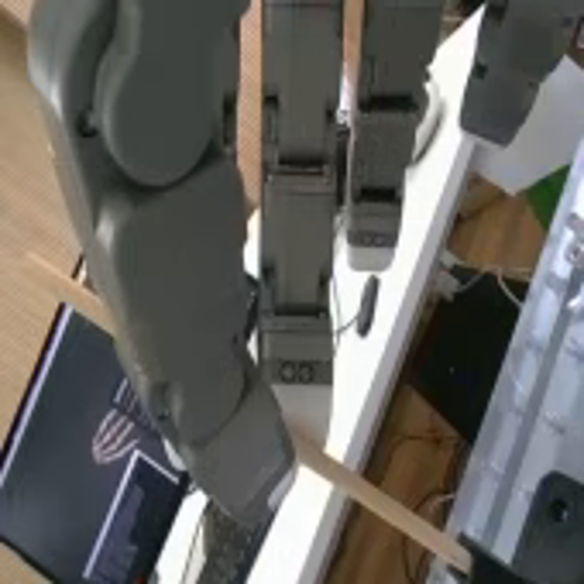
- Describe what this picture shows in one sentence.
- Grey robotic fingers extend over a white desk, with a thin wooden stick by the fingers, a computer screen at the lower left and a clear plastic structure on the right.
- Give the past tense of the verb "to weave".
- The past tense of "to weave" is "wove".
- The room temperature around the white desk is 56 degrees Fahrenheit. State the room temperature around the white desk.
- The room temperature around the white desk is 56 degrees Fahrenheit.
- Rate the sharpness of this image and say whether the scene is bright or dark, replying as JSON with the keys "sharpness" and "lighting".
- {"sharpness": "somewhat blurry", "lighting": "bright"}
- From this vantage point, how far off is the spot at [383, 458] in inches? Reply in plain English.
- Close to 71.1in.
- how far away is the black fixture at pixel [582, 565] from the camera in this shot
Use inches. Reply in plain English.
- The depth is 6.3in.
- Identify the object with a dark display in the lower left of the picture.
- It is a computer screen.
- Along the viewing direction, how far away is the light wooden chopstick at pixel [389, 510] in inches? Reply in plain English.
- Its depth is about 6.3in.
